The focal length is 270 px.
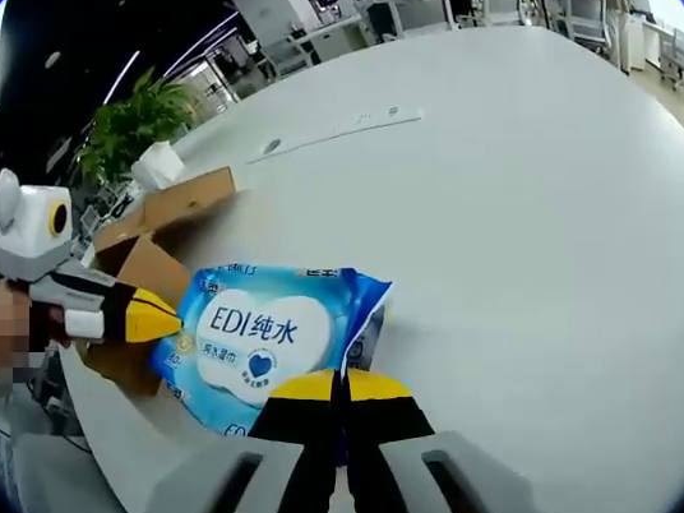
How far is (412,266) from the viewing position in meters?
0.186

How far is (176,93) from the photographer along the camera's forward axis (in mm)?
523

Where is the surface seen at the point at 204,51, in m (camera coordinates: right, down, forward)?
(-3.063, -4.549, 4.088)

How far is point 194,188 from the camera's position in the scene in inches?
11.11

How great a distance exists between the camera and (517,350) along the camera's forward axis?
0.123 m

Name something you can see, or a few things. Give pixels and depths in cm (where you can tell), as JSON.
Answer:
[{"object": "potted plant", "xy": [142, 123], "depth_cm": 48.8}, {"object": "blue wipes pack", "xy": [266, 333], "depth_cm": 15.5}, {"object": "open cardboard shoe box", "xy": [148, 237]}]

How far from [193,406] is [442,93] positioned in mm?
447

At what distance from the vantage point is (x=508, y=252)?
0.519 feet

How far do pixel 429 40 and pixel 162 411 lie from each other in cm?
92.2

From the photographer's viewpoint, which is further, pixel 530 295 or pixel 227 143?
pixel 227 143

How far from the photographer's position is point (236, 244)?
0.296 metres

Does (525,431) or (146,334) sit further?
(146,334)

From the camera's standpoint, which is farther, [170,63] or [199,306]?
[170,63]

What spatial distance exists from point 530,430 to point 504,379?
3.6cm

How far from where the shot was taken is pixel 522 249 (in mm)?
154

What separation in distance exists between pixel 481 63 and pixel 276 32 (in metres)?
5.383

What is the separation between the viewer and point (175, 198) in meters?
0.256

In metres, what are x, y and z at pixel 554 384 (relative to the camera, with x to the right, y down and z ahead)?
(0.117, 0.072, 0.101)
